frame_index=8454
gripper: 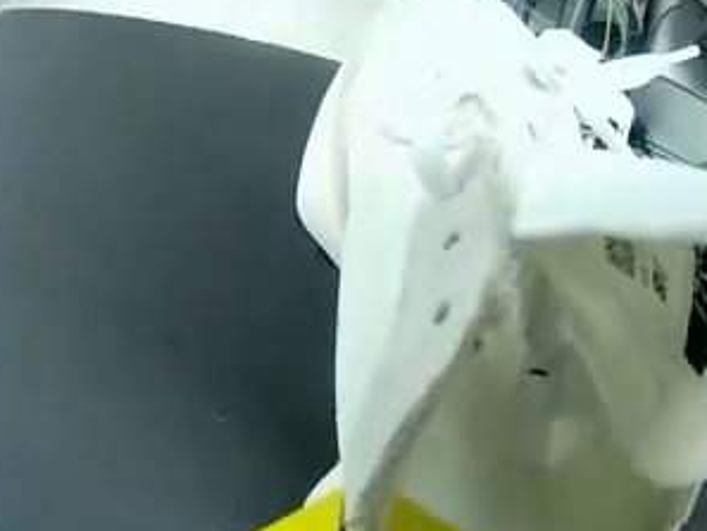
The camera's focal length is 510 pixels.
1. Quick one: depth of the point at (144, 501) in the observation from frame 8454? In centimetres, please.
25.4 cm.
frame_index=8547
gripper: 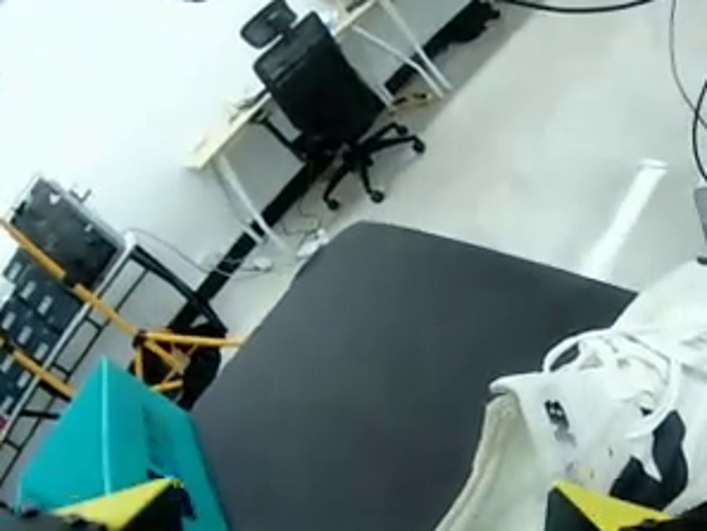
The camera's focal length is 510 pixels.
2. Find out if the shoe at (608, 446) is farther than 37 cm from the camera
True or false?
False.
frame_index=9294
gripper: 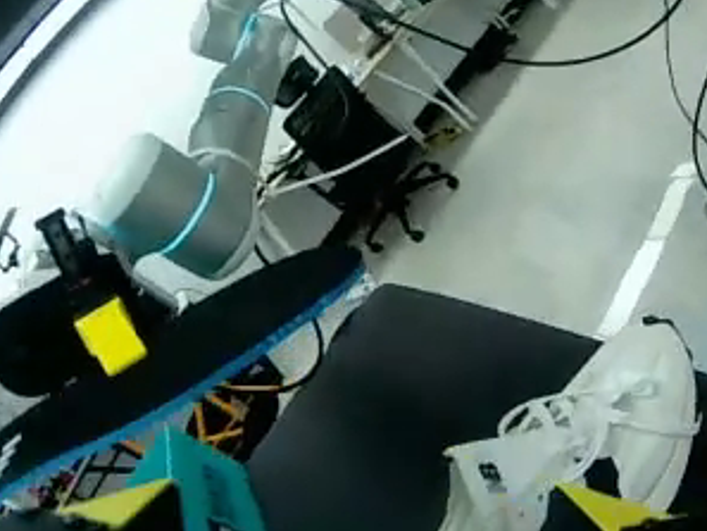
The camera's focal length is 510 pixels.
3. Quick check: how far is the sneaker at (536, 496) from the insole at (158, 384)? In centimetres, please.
22.0 cm.
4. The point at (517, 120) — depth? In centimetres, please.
265.5 cm.
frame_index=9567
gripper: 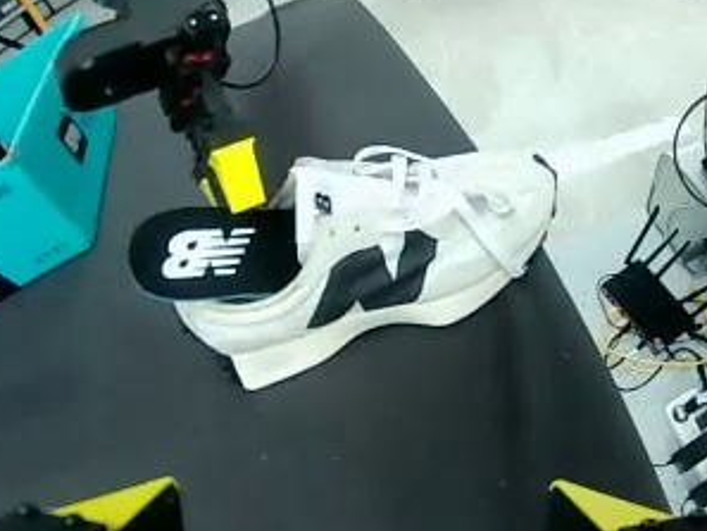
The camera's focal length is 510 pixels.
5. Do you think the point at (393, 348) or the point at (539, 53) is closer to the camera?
The point at (393, 348).
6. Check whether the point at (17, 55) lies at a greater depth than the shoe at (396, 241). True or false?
True.
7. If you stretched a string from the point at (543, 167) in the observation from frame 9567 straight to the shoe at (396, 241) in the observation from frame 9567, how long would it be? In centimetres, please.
13.0 cm.
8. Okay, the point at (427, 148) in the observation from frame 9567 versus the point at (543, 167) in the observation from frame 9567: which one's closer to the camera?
The point at (543, 167) in the observation from frame 9567.
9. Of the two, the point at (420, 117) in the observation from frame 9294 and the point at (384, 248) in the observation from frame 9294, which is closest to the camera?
The point at (384, 248) in the observation from frame 9294.
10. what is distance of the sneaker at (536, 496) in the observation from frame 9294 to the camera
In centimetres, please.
25.9 cm.
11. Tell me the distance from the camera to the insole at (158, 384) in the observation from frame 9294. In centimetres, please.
18.0 cm.
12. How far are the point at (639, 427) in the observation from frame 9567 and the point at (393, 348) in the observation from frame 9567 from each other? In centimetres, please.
73.6 cm.
